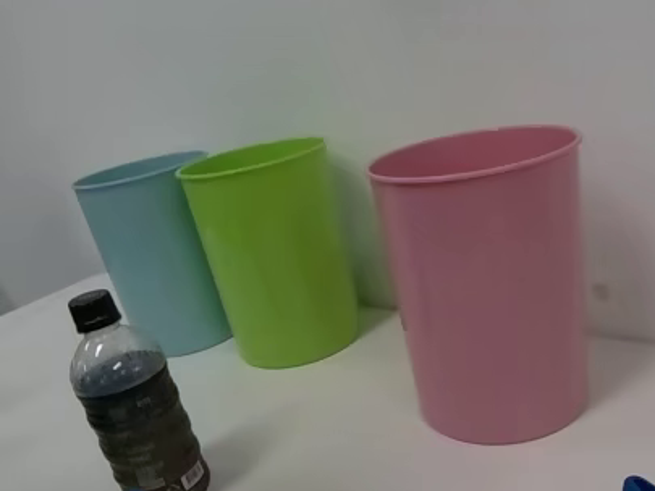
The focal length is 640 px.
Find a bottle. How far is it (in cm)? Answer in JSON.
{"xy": [138, 409], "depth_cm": 46.3}
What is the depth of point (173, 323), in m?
0.77
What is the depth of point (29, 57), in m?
1.03
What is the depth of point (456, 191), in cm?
42.3
